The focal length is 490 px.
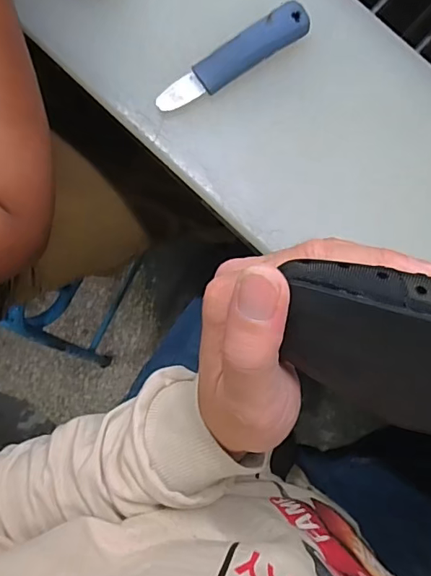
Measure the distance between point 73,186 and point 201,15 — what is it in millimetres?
254

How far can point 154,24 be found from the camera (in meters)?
0.45

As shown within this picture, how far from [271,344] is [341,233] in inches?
10.46

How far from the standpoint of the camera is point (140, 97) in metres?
0.44

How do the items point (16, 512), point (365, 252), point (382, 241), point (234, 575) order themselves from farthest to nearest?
1. point (382, 241)
2. point (16, 512)
3. point (234, 575)
4. point (365, 252)

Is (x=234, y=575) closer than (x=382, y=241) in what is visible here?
Yes

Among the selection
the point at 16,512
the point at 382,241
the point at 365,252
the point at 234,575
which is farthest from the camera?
the point at 382,241

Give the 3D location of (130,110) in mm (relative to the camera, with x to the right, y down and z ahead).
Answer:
(-75, -157, 434)

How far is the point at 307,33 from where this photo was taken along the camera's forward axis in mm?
437

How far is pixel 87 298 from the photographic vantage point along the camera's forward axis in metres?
1.17

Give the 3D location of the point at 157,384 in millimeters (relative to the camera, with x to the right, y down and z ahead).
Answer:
(-36, 60, 310)

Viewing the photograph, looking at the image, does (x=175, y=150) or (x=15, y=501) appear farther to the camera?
(x=175, y=150)

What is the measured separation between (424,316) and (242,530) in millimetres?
197

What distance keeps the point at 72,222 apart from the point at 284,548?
45.5 centimetres

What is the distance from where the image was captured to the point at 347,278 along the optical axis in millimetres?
178

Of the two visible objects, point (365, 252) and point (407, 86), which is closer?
point (365, 252)

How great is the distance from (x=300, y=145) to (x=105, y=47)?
19.7cm

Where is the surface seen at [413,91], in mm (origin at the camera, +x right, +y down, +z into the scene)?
(181, -180, 431)

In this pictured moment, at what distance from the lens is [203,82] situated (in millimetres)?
430

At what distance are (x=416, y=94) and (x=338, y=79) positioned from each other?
0.07 metres

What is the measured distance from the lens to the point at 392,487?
1.990 ft

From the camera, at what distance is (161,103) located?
43.2 cm

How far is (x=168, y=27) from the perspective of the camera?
0.45 metres
